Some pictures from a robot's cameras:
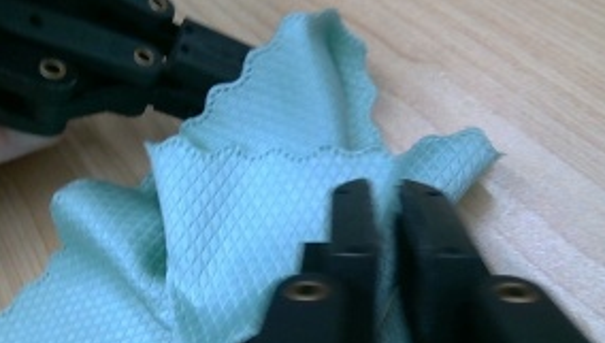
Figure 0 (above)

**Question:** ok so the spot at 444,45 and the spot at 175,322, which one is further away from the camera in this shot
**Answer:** spot at 444,45

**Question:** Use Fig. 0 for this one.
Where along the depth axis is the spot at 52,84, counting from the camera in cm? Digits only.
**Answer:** 11.3

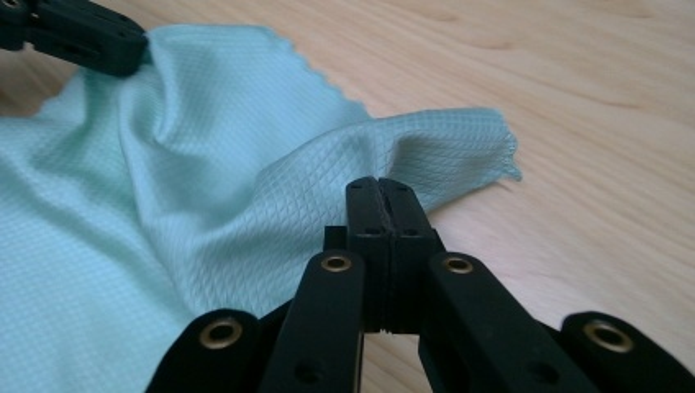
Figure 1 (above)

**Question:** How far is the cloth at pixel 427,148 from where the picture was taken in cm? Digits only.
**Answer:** 11.8

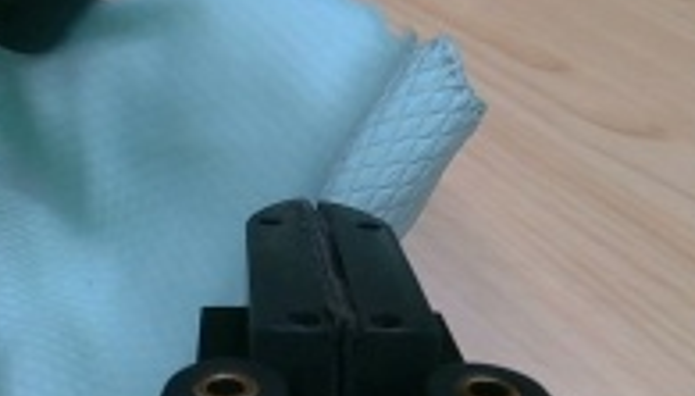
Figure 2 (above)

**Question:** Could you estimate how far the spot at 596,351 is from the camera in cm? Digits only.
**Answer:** 19.4

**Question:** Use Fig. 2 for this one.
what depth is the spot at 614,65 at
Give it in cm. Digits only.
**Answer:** 24.9

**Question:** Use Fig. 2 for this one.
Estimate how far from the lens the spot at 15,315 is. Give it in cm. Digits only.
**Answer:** 15.6

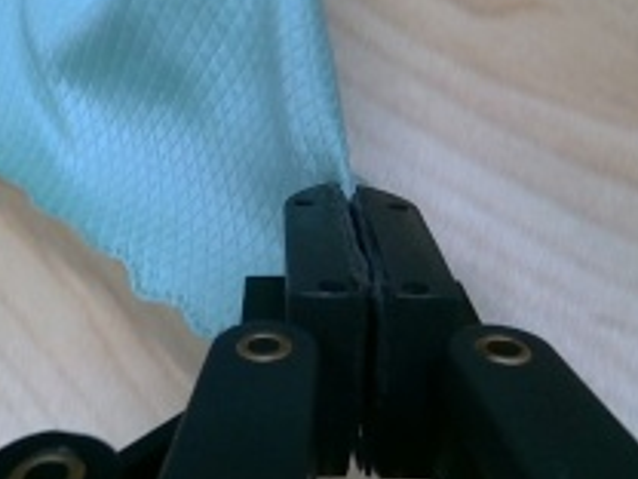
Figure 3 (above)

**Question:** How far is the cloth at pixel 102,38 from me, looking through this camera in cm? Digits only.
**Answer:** 13.7

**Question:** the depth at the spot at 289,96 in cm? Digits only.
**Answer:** 12.4

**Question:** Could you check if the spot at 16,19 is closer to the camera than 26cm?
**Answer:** yes

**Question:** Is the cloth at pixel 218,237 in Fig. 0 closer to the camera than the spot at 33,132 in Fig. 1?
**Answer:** yes

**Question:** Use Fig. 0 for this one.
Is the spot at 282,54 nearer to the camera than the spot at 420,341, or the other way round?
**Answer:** spot at 420,341

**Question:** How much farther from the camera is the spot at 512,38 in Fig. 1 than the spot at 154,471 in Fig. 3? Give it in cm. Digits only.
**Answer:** 12.1

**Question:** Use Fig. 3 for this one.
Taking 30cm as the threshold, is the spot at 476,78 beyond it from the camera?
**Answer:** no

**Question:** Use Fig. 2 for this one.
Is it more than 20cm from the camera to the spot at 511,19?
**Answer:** yes

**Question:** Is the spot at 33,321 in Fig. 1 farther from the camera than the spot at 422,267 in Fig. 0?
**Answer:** yes

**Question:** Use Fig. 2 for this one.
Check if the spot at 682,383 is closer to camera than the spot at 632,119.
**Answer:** yes

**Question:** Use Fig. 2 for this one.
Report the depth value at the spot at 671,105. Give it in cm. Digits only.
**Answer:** 24.3

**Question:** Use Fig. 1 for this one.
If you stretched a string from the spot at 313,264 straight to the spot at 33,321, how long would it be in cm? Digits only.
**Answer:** 13.3

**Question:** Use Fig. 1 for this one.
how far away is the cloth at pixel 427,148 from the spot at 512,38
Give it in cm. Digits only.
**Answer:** 11.2

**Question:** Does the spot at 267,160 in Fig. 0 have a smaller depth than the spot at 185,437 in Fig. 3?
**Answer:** no

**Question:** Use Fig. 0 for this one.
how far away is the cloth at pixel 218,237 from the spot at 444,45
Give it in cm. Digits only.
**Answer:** 10.5

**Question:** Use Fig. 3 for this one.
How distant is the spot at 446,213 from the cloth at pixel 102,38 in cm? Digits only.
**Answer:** 8.0

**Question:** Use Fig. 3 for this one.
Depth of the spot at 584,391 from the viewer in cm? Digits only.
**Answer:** 6.6

